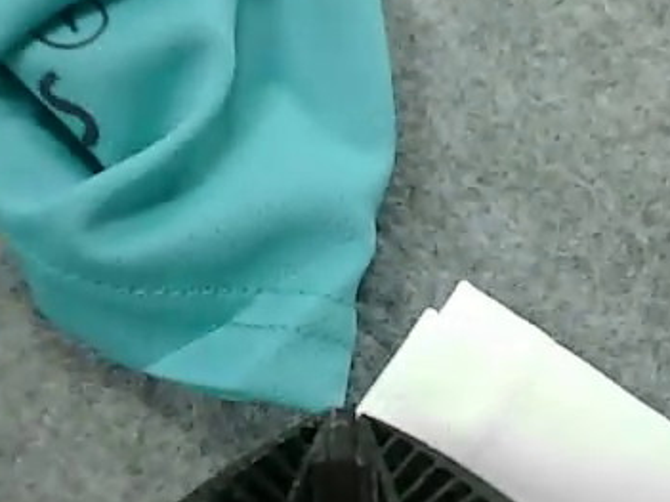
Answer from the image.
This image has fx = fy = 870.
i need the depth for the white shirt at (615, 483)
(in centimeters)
roughly 14.5 centimeters
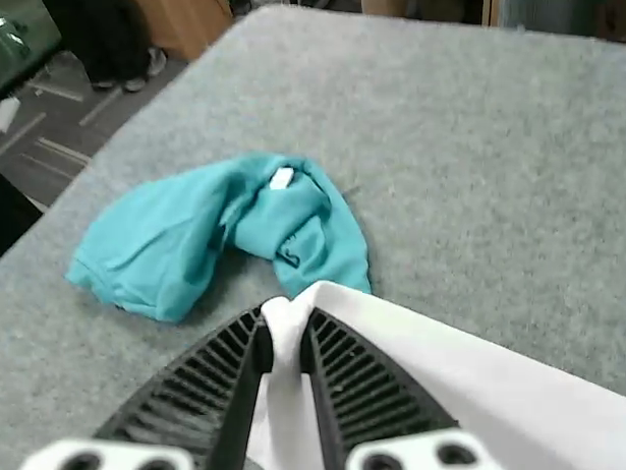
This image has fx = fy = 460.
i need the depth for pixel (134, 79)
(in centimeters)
roughly 184.3 centimeters
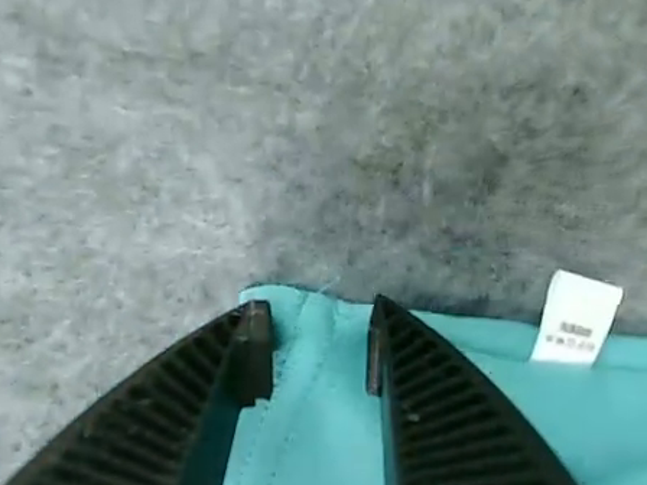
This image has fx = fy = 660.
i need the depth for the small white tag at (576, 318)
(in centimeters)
roughly 13.8 centimeters
